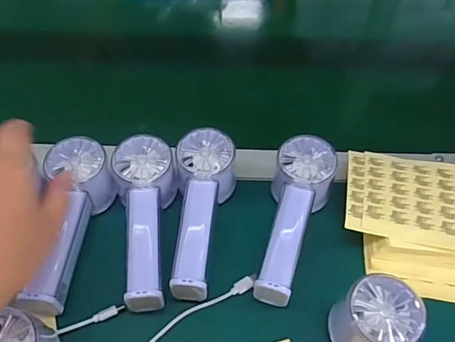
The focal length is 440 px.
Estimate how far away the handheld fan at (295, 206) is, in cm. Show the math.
Opposite edges: (311, 135), (277, 306)
True span ≈ 15.5 cm
Span in the image = √((311 − 277)² + (306 − 135)²) = 174 px
Depth = focal length × true span / span in the image = 440 × 15.5 / 174 = 39.2 cm
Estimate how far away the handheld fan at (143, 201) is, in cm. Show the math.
Opposite edges: (139, 134), (157, 310)
True span ≈ 15.6 cm
Span in the image = √((157 − 139)² + (310 − 134)²) = 177 px
Depth = focal length × true span / span in the image = 440 × 15.6 / 177 = 38.8 cm
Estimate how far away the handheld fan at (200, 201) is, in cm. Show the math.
Opposite edges: (208, 127), (199, 301)
True span ≈ 15.6 cm
Span in the image = √((208 − 199)² + (301 − 127)²) = 174 px
Depth = focal length × true span / span in the image = 440 × 15.6 / 174 = 39.4 cm
